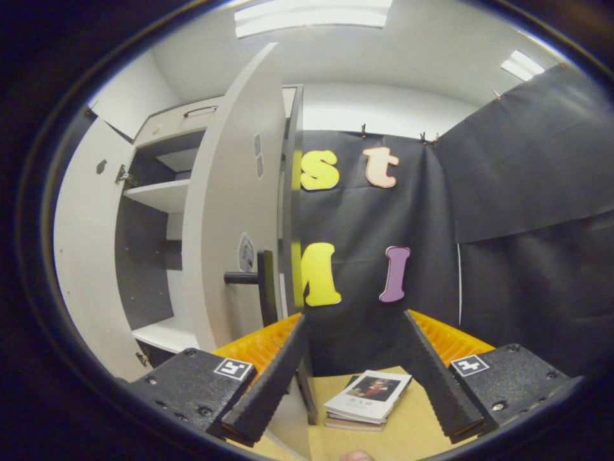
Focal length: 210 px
Operator: Estimate the distance between the camera and point (204, 355).
Robot: about 7.5 cm
Operator: In this image, which is closer: point (411, 177) or point (515, 243)?
Robot: point (515, 243)
Operator: what depth is point (361, 193) at
Robot: about 86.2 cm
